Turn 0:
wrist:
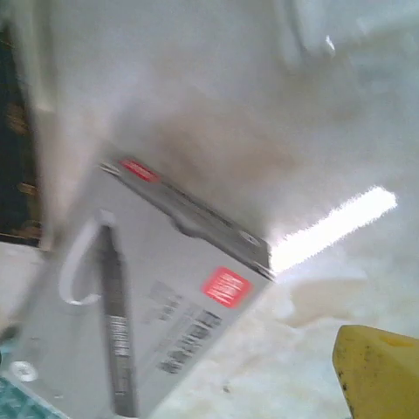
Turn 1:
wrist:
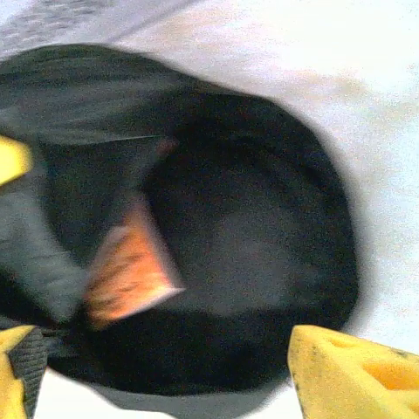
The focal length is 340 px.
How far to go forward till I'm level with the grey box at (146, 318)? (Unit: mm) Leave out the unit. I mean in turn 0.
53

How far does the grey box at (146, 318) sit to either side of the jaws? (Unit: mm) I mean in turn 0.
8 to the left

